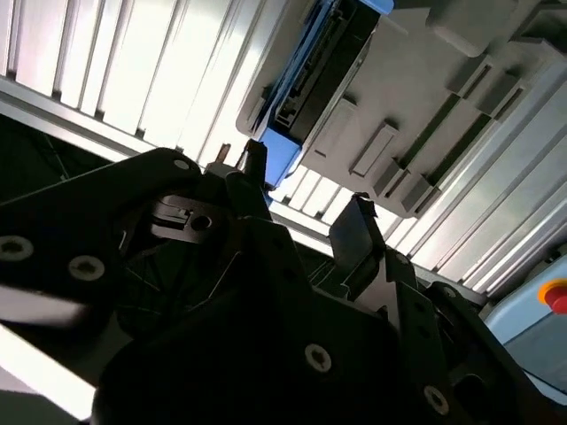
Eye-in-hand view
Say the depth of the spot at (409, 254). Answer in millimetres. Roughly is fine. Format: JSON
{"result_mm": 404}
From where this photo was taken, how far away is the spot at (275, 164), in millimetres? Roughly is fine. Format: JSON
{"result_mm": 181}
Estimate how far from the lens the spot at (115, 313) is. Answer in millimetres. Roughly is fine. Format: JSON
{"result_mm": 69}
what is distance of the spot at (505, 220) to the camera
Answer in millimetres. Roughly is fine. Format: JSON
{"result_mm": 379}
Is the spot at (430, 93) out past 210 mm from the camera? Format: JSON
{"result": true}
